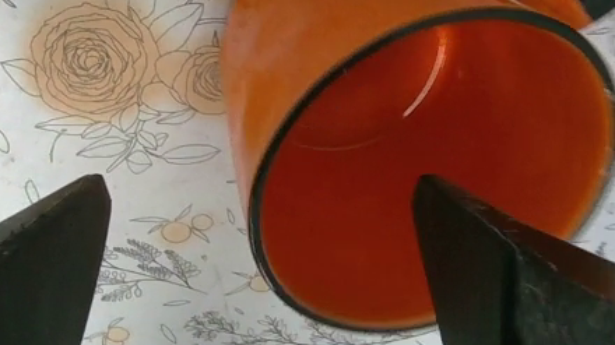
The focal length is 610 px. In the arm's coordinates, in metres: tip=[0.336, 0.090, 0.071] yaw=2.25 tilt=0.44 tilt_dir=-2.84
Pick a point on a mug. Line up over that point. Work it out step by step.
Mug: pixel (403, 77)
Going straight down, the gripper lands at: (259, 187)
Offset right in the picture ≈ 0.059 m
Offset up in the picture ≈ 0.000 m
Picture right, in the arm's axes = (cos(yaw), sin(yaw)) = (cos(2.25), sin(2.25)) = (-0.628, 0.778)
Picture up, in the arm's axes = (-sin(yaw), cos(yaw)) = (-0.778, -0.628)
Move = offset right × picture right + offset up × picture up = 0.059 × (-0.628, 0.778) + 0.000 × (-0.778, -0.628) = (-0.037, 0.046) m
Target = tip + move = (0.336, 0.090) + (-0.037, 0.046) = (0.299, 0.136) m
Length of the move = √((-0.037)² + 0.046²) = 0.059 m
Lined up to begin with (within 0.02 m)? 0.059 ≥ 0.02, so no
